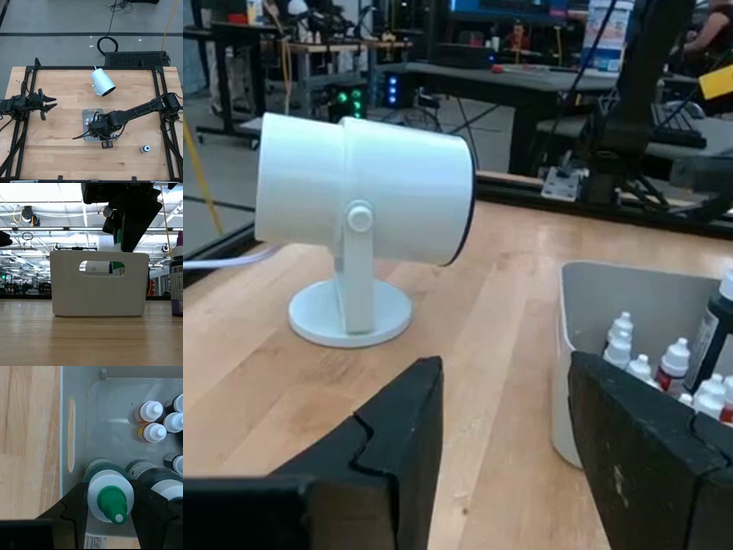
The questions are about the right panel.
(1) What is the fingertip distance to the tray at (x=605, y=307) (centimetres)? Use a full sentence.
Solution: Measured from the fingertips, the tray at (x=605, y=307) is 29.1 centimetres away.
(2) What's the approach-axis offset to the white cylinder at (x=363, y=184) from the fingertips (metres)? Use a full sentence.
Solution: The along-axis distance from the fingertips to the white cylinder at (x=363, y=184) works out to 0.241 metres.
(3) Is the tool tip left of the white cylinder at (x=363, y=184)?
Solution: no
